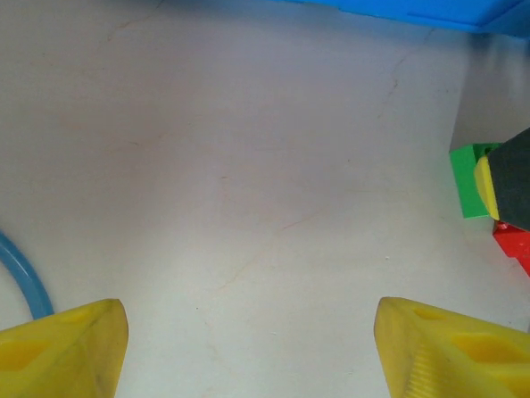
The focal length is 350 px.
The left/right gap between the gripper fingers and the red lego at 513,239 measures 17.3cm right.
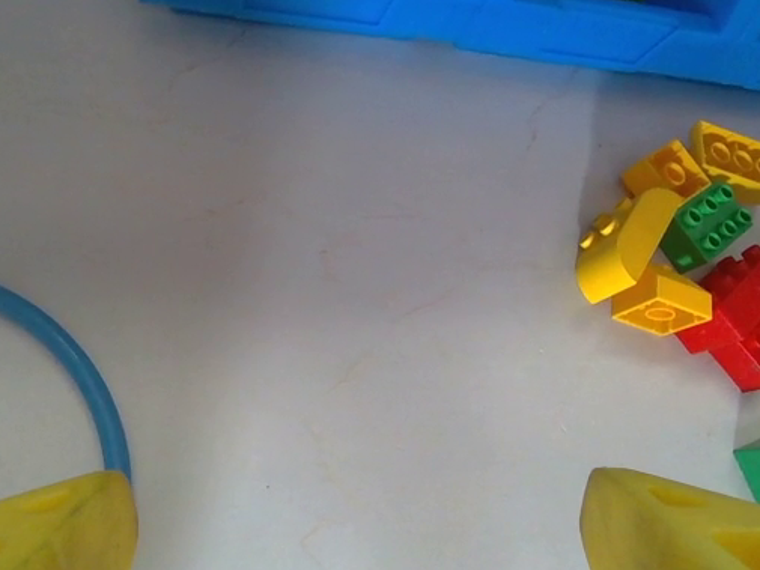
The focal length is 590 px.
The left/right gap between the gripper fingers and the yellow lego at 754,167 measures 23.1cm right.
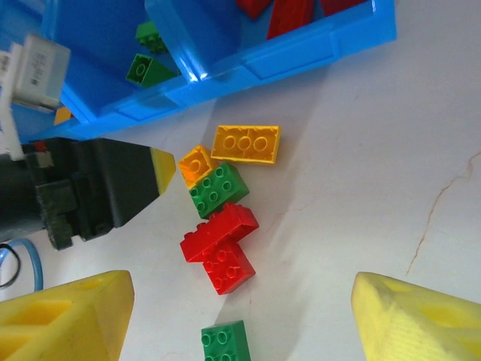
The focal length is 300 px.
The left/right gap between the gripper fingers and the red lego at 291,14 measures 4.3cm right.
